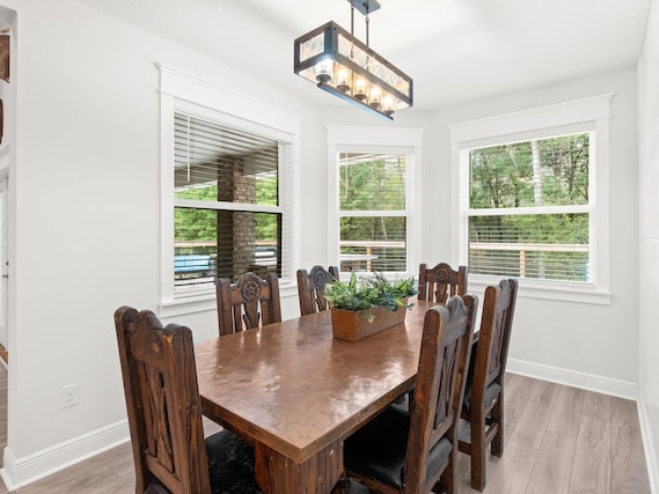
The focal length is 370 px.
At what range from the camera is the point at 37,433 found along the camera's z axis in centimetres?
218

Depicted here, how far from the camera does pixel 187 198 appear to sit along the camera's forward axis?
297cm

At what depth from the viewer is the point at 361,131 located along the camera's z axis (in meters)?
4.02

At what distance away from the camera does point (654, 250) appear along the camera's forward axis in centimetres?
193

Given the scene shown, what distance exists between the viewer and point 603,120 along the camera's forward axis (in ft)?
10.1

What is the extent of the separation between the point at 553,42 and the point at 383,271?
2.55 metres

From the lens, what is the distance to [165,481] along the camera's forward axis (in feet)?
3.95

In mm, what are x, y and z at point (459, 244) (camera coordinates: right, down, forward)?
(1395, -25, 3947)

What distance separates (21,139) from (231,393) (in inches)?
75.6

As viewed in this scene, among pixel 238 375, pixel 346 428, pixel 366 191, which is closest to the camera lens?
pixel 346 428

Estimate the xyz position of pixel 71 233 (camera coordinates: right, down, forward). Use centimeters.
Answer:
(-153, -8, 230)

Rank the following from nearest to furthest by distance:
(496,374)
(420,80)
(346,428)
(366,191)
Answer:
(346,428) < (496,374) < (420,80) < (366,191)

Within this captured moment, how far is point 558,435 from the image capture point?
239cm

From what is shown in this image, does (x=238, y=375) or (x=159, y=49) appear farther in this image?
(x=159, y=49)

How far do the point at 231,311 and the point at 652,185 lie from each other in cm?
252

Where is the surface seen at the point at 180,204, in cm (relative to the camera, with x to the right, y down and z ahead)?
(-114, -33, 291)

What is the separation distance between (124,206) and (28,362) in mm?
1039

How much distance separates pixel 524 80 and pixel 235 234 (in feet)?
9.60

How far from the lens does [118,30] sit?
249cm

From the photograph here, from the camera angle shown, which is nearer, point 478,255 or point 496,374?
point 496,374

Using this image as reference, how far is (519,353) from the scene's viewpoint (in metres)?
3.54

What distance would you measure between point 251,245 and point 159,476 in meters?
2.42

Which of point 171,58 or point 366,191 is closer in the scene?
point 171,58
